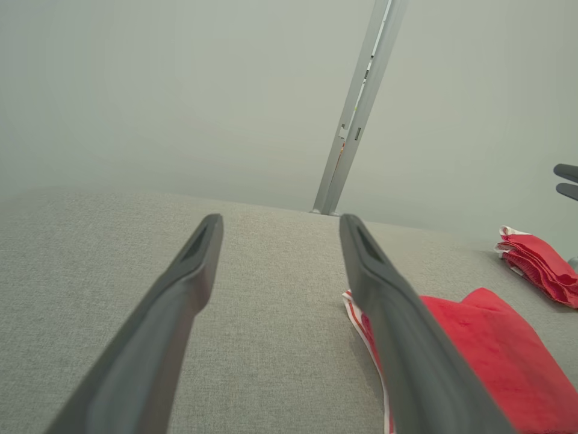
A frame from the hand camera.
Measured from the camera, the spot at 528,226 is 1.03 m away.
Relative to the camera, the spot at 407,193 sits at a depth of 0.92 m.
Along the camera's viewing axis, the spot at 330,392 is 0.26 m out.
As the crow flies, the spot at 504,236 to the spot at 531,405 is 0.38 m.
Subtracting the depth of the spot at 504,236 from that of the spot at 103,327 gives -0.30 m.
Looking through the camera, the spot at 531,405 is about 0.26 m away.
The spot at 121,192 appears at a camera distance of 0.47 m.
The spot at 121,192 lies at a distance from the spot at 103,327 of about 0.28 m.
